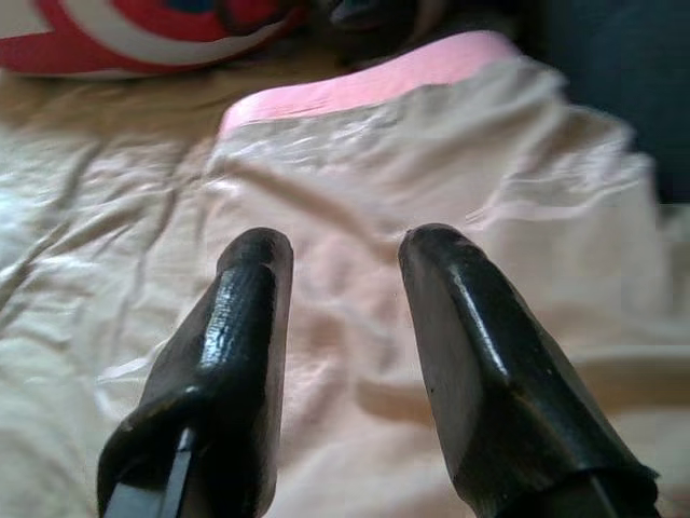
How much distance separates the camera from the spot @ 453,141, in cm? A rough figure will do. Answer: approx. 36 cm
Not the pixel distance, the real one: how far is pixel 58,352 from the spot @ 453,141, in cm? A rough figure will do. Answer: approx. 44 cm
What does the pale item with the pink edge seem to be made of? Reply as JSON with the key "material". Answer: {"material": "fabric"}
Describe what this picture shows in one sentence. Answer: Two shiny black gripper fingers reach over a wrinkled, pale cloth item with a pink band, lying on a cream-coloured cloth surface, with a red and white object behind it.
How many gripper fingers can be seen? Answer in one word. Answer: Two
